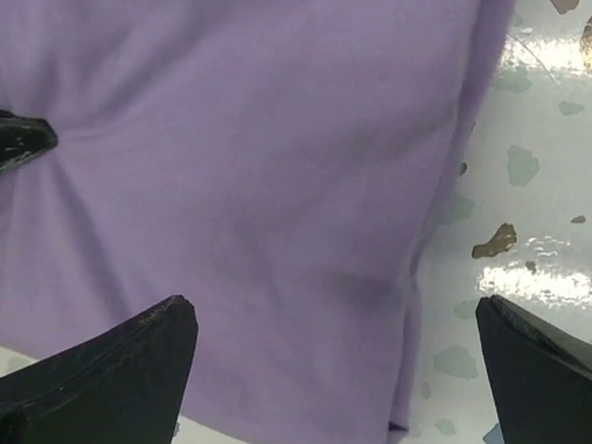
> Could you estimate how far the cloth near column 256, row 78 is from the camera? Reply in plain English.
From the viewpoint of this photo, the cloth near column 256, row 78 is 18.6 centimetres away.
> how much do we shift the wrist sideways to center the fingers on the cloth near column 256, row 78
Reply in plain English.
Relative to the jaws, the side-to-side position of the cloth near column 256, row 78 is 2.7 centimetres to the left.
